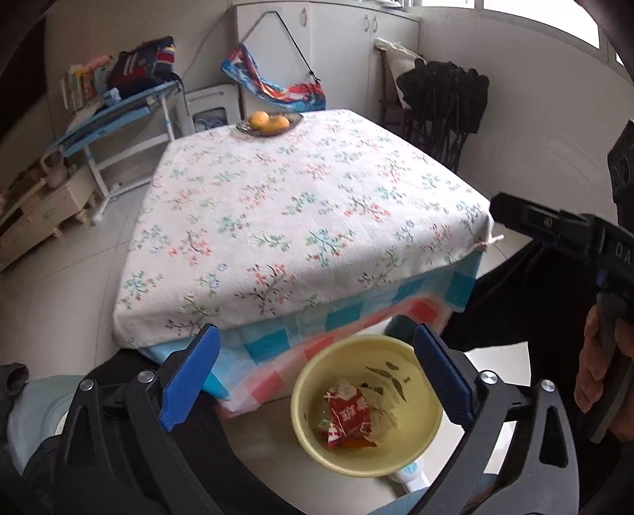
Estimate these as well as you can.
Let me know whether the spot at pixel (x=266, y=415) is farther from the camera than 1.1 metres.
No

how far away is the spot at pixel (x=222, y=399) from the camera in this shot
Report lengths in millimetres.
261 millimetres

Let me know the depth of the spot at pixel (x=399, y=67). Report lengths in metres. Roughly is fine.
1.09 metres

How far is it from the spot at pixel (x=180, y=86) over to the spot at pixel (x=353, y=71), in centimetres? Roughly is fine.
103 centimetres

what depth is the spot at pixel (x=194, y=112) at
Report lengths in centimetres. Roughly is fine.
106 centimetres

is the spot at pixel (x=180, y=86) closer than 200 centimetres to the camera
Yes

